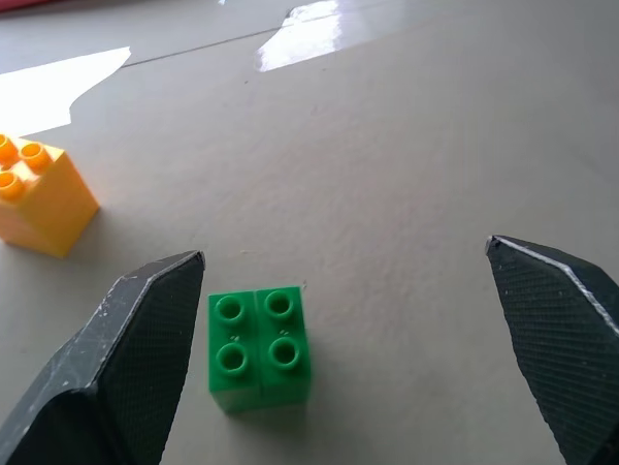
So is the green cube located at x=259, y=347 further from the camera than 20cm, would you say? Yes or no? no
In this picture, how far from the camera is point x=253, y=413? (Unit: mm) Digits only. 141
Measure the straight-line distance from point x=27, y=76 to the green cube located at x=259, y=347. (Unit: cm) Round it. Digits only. 25
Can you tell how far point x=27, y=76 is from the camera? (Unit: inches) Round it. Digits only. 10
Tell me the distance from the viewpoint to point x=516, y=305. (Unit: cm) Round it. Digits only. 9
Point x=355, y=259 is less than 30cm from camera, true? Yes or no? yes
